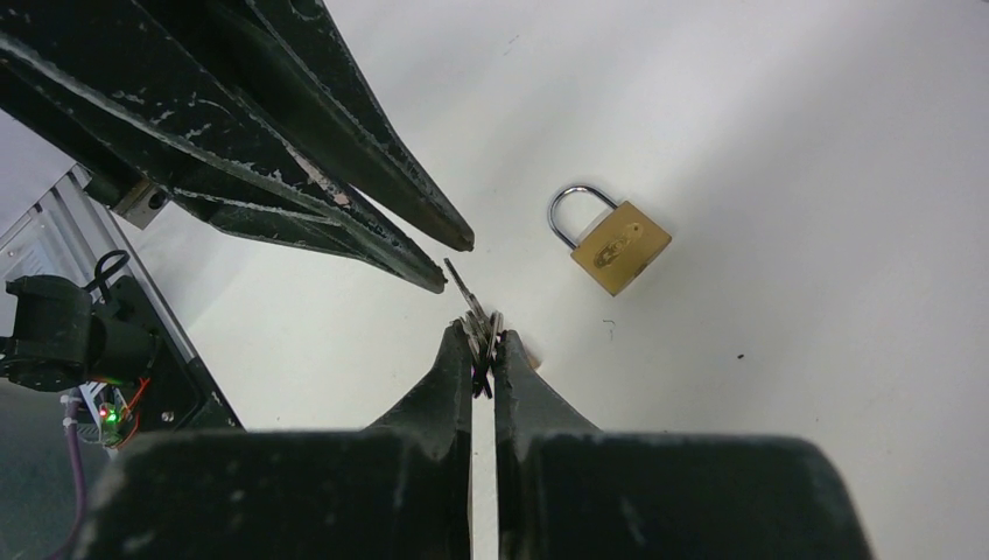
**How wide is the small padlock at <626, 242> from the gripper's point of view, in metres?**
0.066 m

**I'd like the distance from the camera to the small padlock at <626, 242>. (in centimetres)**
41.3 cm

